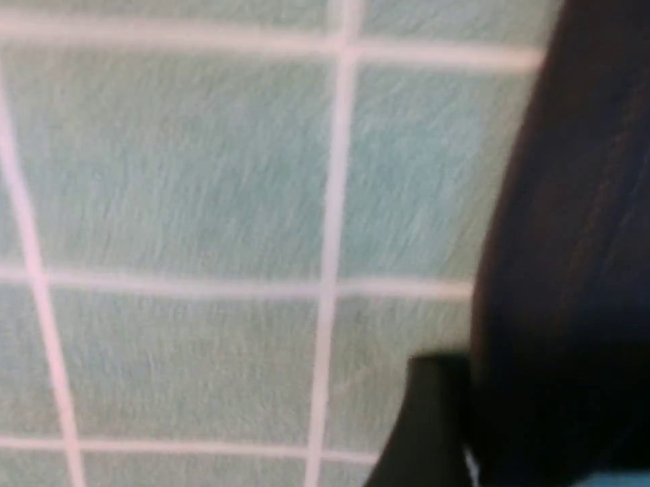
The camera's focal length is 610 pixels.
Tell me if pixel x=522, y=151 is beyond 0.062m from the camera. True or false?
True.

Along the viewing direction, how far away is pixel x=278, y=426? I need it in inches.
Around 4.9in.

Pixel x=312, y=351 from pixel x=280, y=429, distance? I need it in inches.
Straight line: 0.8in.

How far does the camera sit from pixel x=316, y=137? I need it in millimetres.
That's 94mm.

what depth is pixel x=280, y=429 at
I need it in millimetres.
Maybe 125mm.

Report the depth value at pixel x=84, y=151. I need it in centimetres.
Pixel x=84, y=151 sits about 9.5cm away.

